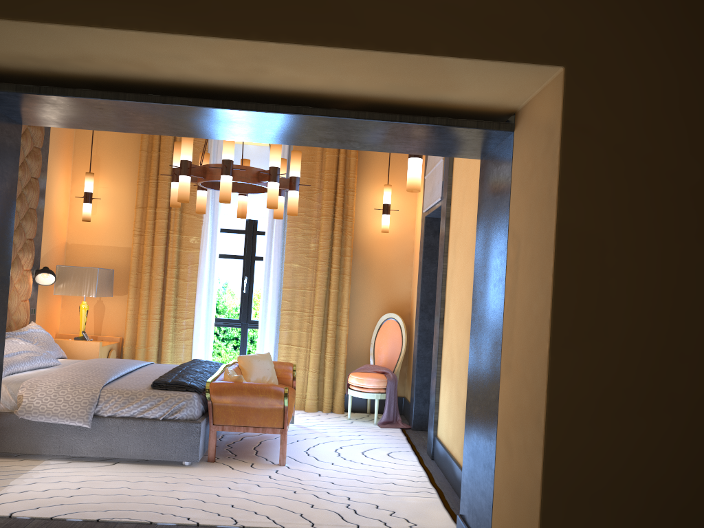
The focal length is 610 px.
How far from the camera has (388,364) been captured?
21.8 ft

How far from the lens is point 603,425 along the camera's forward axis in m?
2.17

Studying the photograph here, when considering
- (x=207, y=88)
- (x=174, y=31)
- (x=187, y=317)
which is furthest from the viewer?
(x=187, y=317)

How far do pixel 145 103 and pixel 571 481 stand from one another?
2.30 metres

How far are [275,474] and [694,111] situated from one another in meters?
3.45

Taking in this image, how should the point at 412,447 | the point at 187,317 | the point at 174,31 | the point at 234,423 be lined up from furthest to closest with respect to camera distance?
the point at 187,317
the point at 412,447
the point at 234,423
the point at 174,31

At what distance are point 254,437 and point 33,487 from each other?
1955 millimetres

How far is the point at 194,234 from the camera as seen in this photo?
6.71 meters

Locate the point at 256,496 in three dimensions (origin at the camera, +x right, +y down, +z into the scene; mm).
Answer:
(-605, 1397, 3872)

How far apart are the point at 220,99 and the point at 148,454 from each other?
8.95ft

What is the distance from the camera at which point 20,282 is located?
223 inches

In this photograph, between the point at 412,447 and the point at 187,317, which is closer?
the point at 412,447

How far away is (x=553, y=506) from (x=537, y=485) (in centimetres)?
9

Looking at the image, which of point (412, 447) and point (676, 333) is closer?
point (676, 333)

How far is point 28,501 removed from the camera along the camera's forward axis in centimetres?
354

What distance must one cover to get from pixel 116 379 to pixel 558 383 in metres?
3.74

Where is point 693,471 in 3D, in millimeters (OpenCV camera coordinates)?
(1223, 697, 2184)

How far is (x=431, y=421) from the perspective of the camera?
203 inches

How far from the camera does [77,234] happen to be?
6803mm

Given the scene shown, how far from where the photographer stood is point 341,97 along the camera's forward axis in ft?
8.85

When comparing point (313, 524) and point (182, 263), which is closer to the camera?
point (313, 524)

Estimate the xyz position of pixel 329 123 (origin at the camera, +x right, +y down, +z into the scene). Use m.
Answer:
(-0.10, -0.70, 2.80)

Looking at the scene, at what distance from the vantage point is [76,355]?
20.0ft
